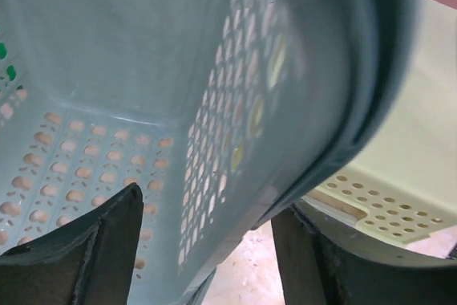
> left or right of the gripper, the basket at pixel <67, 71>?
left
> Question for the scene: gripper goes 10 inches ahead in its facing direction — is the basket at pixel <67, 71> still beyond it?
no
